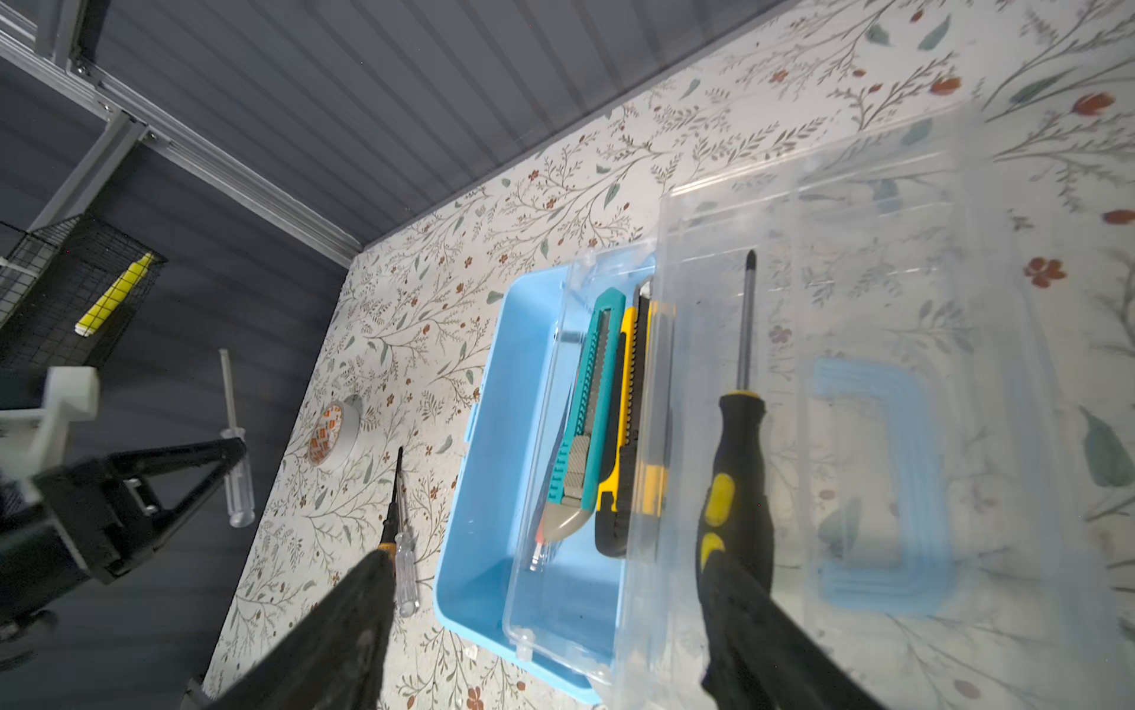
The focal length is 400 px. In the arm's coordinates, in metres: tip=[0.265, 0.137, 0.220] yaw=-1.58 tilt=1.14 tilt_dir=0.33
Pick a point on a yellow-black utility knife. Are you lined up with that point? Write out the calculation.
Yellow-black utility knife: at (630, 368)
Going straight down, the gripper lands at: (746, 597)
Gap right in the image ≈ -0.020 m
Gap up in the image ≈ 0.113 m
Image right, in the arm's axes = (cos(yaw), sin(yaw)) = (cos(-1.58), sin(-1.58)) = (-0.009, -1.000)
Image up, in the arm's axes = (-sin(yaw), cos(yaw)) = (1.000, -0.009)
Move = gap right × image right + gap up × image up = -0.020 × (-0.009, -1.000) + 0.113 × (1.000, -0.009) = (0.113, 0.019) m
Goal = tip + move = (0.265, 0.137) + (0.113, 0.019) = (0.378, 0.156) m
Length of the move = √(0.113² + 0.019²) = 0.115 m
Lined up (within 0.02 m)? 0.115 ≥ 0.02, so no
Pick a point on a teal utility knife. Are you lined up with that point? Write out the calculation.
Teal utility knife: at (593, 394)
Going straight down, the gripper lands at: (746, 597)
Gap right in the image ≈ -0.050 m
Gap up in the image ≈ 0.108 m
Image right, in the arm's axes = (cos(yaw), sin(yaw)) = (cos(-1.58), sin(-1.58)) = (-0.009, -1.000)
Image up, in the arm's axes = (-sin(yaw), cos(yaw)) = (1.000, -0.009)
Move = gap right × image right + gap up × image up = -0.050 × (-0.009, -1.000) + 0.108 × (1.000, -0.009) = (0.108, 0.049) m
Goal = tip + move = (0.265, 0.137) + (0.108, 0.049) = (0.373, 0.186) m
Length of the move = √(0.108² + 0.049²) = 0.119 m
Lined up (within 0.02 m)? 0.119 ≥ 0.02, so no
